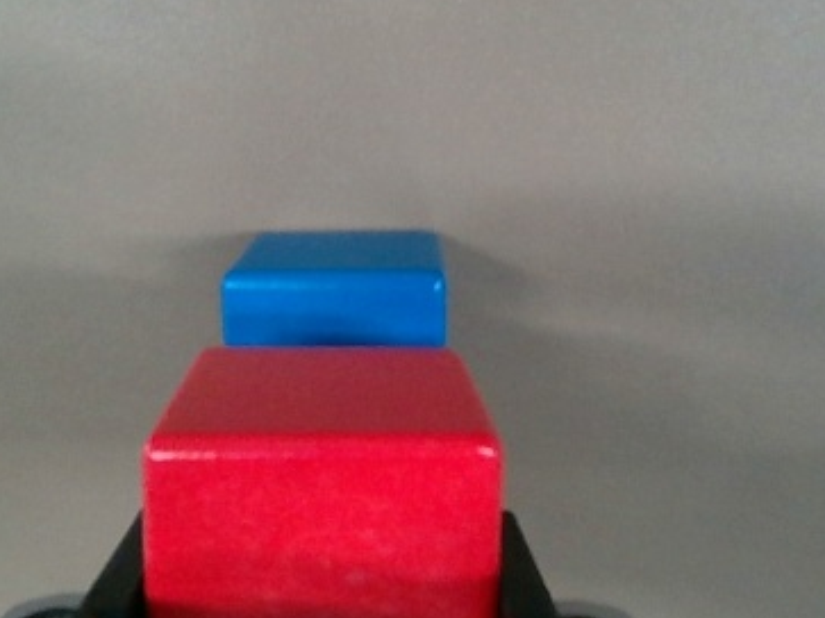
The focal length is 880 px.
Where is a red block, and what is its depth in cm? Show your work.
Pixel: (321, 478)
Edges: (146, 552), (498, 552)
Size in the image = 498 - 146 = 352 px
Physical size: about 5.0 cm
Depth = focal length * physical size / size in the image = 880 * 5.0 / 352 = 12.5 cm
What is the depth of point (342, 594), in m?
0.13
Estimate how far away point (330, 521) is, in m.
0.12
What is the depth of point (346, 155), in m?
0.23
